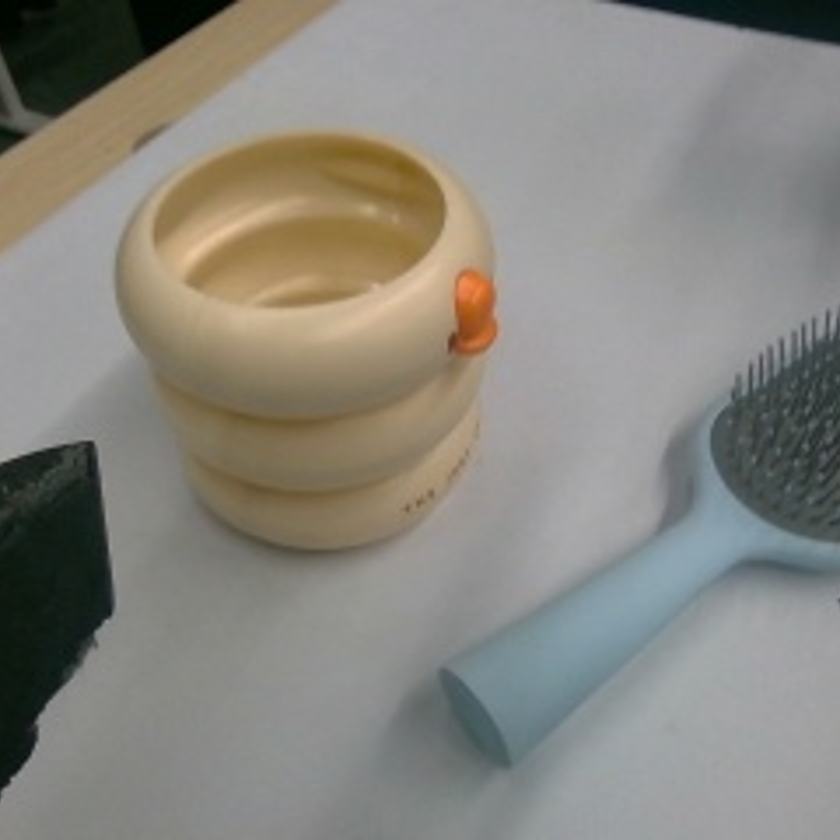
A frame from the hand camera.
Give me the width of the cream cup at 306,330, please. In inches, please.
approx. 3.8 inches
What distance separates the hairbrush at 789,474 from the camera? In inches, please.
approx. 9.2 inches
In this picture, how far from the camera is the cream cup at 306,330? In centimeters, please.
approx. 17.5 centimeters
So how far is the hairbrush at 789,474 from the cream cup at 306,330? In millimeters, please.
approx. 157 millimeters
